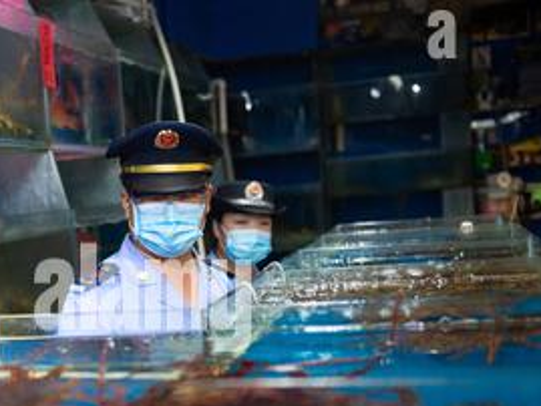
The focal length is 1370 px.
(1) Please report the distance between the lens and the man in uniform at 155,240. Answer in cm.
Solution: 285.9 cm
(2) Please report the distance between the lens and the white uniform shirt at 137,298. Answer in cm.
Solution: 288.9 cm
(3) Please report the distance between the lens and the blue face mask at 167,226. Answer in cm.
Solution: 283.7 cm
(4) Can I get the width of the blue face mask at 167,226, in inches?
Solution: 5.6 in
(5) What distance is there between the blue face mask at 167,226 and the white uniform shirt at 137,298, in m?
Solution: 0.169 m
